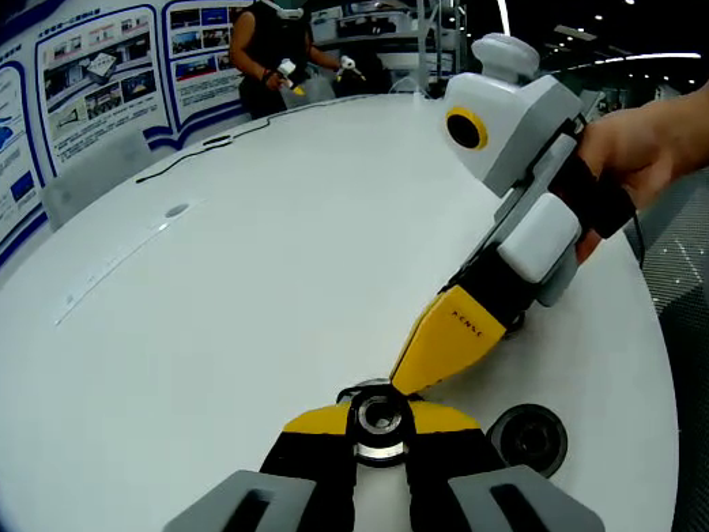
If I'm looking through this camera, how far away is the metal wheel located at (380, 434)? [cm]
Its depth is about 11.2 cm.
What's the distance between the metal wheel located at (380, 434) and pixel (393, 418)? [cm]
roughly 1.2 cm
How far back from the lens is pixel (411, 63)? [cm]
Its depth is about 247.6 cm.
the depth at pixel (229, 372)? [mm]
Close to 162 mm.
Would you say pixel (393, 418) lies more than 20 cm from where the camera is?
No.
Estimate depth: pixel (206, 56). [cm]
I'd estimate 160.4 cm.
